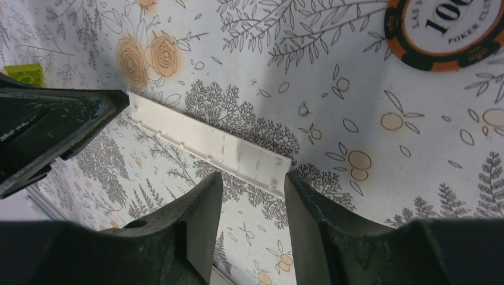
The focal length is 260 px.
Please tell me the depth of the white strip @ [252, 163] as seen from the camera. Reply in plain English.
As far as I can tell, the white strip @ [252, 163] is 0.163 m from the camera.

